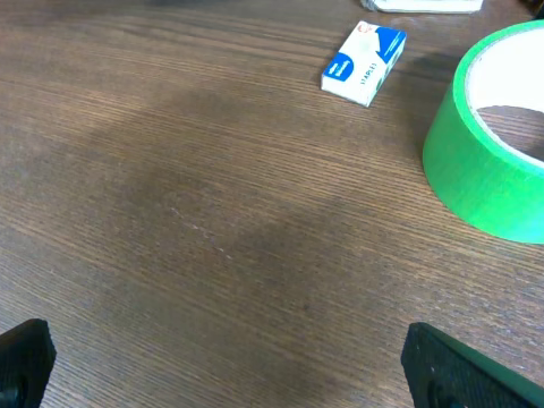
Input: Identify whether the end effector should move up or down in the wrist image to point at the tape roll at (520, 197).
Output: Camera frame says up.
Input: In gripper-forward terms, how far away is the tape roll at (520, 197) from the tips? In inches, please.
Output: 2.6 inches forward.
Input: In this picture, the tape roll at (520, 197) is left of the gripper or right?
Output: Right.
